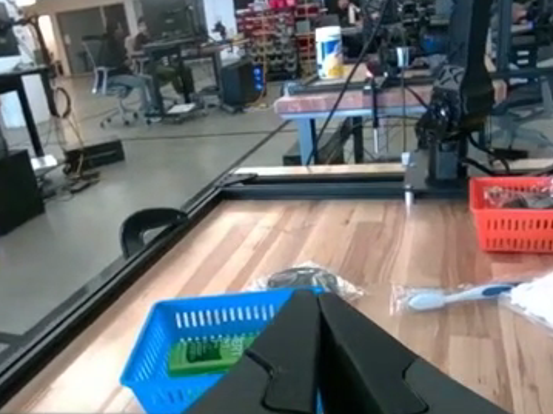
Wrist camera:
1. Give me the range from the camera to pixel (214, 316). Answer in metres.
Depth: 0.444 m.
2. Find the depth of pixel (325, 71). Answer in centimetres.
Roughly 209.7 cm from the viewpoint.
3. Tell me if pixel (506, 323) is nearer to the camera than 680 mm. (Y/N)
Y
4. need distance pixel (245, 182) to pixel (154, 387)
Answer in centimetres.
Around 58.7 cm.
